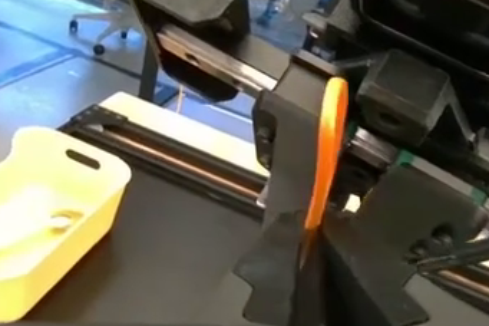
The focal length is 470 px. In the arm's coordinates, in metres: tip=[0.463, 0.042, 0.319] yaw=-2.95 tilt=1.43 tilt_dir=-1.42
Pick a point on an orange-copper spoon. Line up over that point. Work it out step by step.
Orange-copper spoon: pixel (327, 160)
Going straight down, the gripper lands: below the picture
Error right in the picture: about -0.003 m
Error up in the picture: about -0.003 m
Picture right, in the arm's axes = (cos(yaw), sin(yaw)) = (cos(-2.95), sin(-2.95)) = (-0.982, -0.190)
Picture up, in the arm's axes = (-sin(yaw), cos(yaw)) = (0.190, -0.982)
Move = error right * picture right + error up * picture up = -0.003 * (-0.982, -0.190) + (-0.003) * (0.190, -0.982) = (0.002, 0.004) m
Goal = tip + move = (0.463, 0.042) + (0.002, 0.004) = (0.465, 0.046) m
Distance to move = sqrt(0.002^2 + 0.004^2) = 0.004 m
Lined up before the move (within 0.02 m)? 0.004 < 0.02, so yes
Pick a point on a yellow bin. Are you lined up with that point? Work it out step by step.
Yellow bin: pixel (0, 247)
Going straight down, the gripper lands: below the picture
Error right in the picture: about -0.193 m
Error up in the picture: about 0.267 m
Picture right, in the arm's axes = (cos(yaw), sin(yaw)) = (cos(-2.95), sin(-2.95)) = (-0.982, -0.190)
Picture up, in the arm's axes = (-sin(yaw), cos(yaw)) = (0.190, -0.982)
Move = error right * picture right + error up * picture up = -0.193 * (-0.982, -0.190) + 0.267 * (0.190, -0.982) = (0.240, -0.226) m
Goal = tip + move = (0.463, 0.042) + (0.240, -0.226) = (0.703, -0.184) m
Distance to move = sqrt(0.240^2 + (-0.226)^2) = 0.330 m
Lined up (within 0.02 m)? 0.330 >= 0.02, so no
